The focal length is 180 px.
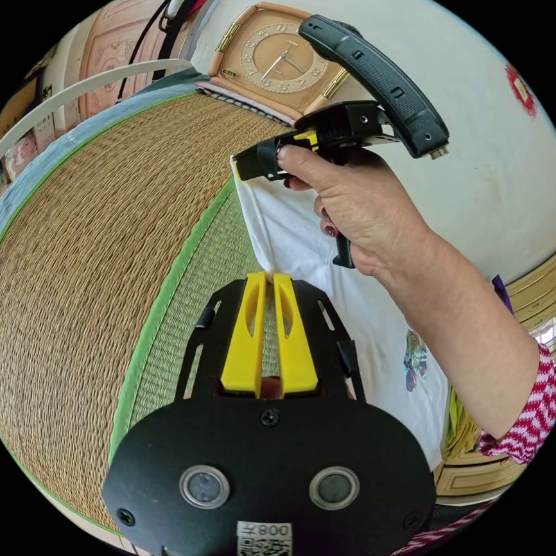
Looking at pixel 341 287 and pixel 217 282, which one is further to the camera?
pixel 341 287

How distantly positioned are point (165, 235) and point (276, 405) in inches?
7.72

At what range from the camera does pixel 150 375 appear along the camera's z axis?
0.119m

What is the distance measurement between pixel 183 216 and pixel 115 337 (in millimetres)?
153

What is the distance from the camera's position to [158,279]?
154 mm

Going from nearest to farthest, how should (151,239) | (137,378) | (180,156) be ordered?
(137,378), (151,239), (180,156)

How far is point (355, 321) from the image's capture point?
251mm

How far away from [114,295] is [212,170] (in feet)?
0.731

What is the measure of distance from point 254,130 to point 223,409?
505 mm

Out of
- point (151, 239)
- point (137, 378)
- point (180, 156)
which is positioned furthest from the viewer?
point (180, 156)

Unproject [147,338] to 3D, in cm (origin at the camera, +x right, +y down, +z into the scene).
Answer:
(-11.7, 5.4, 13.1)

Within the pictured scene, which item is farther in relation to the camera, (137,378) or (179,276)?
(179,276)

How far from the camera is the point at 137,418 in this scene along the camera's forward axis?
9.7 cm

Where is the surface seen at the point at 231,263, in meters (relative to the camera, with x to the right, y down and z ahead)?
(-0.053, -0.017, 0.200)

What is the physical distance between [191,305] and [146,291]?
48 millimetres

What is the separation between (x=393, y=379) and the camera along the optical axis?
0.254 meters

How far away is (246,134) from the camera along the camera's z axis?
0.326 m

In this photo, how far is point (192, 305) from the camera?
0.532 feet

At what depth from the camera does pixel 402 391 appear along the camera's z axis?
0.257m

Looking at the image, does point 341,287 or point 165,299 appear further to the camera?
point 341,287

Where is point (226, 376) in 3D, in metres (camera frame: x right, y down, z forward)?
(-0.019, 0.038, 0.061)

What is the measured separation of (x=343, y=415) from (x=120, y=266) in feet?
0.685

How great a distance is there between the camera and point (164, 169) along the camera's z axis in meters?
0.200
